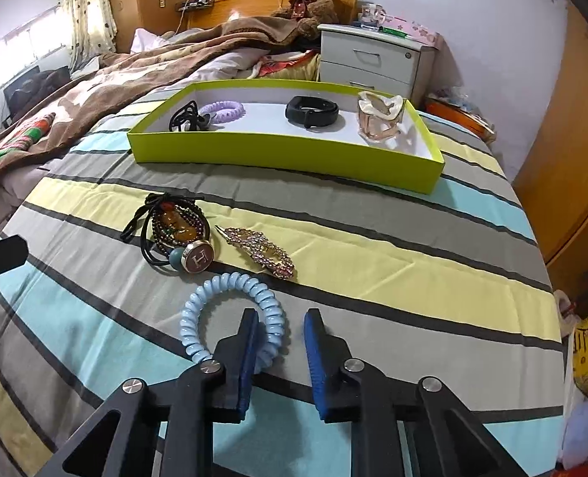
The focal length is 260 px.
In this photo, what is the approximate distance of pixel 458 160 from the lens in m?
0.241

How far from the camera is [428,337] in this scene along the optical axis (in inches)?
4.74

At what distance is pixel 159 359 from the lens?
10.8cm

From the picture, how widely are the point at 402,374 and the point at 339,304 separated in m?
0.052

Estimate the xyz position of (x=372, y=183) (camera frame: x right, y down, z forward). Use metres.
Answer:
(0.064, -0.045, 0.199)

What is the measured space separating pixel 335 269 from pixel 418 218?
0.271 feet

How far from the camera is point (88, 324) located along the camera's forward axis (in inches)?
4.46

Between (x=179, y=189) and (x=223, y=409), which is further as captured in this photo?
(x=179, y=189)

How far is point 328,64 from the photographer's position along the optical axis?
86.4cm

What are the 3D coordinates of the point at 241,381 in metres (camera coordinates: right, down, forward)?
(-0.016, 0.045, 0.070)

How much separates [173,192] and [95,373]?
14.4 cm

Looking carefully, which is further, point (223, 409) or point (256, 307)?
point (256, 307)

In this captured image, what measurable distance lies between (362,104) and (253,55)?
79.8cm

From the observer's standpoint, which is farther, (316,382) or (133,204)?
(133,204)

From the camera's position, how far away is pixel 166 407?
58 mm

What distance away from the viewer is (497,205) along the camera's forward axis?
0.198m

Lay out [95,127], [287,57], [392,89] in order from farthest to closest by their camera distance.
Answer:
[287,57] → [392,89] → [95,127]

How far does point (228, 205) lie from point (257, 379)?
0.118 meters

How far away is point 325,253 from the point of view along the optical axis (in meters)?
0.154

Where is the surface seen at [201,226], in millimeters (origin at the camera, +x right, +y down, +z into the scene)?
(-58, -8, 154)

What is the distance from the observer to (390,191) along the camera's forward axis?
0.194 metres

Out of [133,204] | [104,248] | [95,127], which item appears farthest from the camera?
[95,127]

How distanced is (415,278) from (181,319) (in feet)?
0.452
